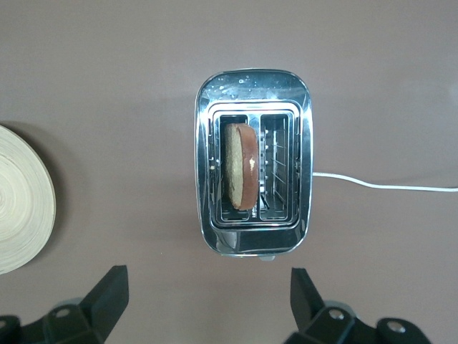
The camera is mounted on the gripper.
How far forward is the toaster seen at (268, 99), measured from the fingertips along where the gripper points? No need to be exact.
20 centimetres.
L/R offset to the toaster seen at (268, 99) from the tips? No need to be exact.
Should be 6 centimetres to the right.
gripper to the bread seen at (242, 159) move?? left right up down fwd back
No need to be exact.
2 centimetres to the right, 6 centimetres up and 15 centimetres forward, gripper frame.
